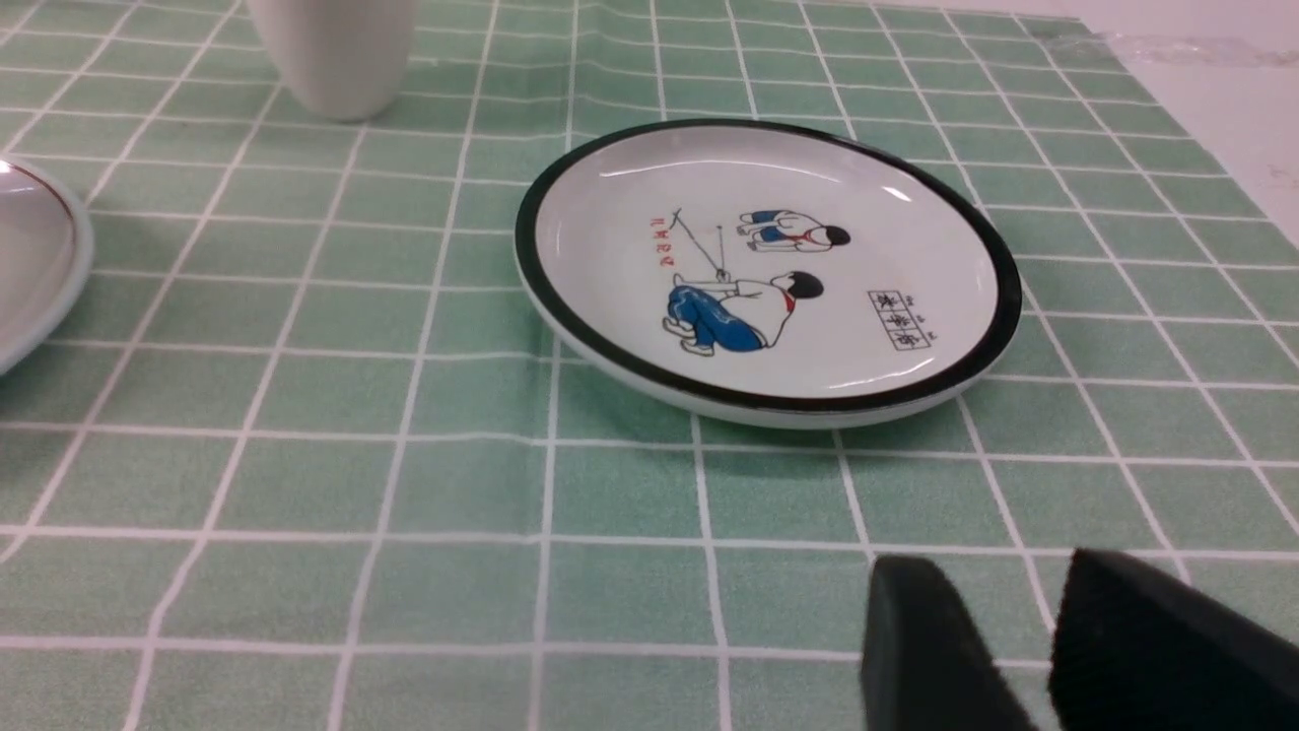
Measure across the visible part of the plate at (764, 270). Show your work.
True size ≈ 18.8 cm
Edge pixels: (516, 238), (1019, 310)
Size in pixels = √((1019 − 516)² + (310 − 238)²) = 508 px
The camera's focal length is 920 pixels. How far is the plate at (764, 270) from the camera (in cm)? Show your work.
Depth = focal length × true size / size in pixels = 920 × 18.8 / 508 = 34.0 cm
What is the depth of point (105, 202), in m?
0.38
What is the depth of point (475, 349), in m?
0.33
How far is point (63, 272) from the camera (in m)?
0.31
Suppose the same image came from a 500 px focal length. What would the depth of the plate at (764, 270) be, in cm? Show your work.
Depth = focal length × true size / size in pixels = 500 × 18.8 / 508 = 18.5 cm
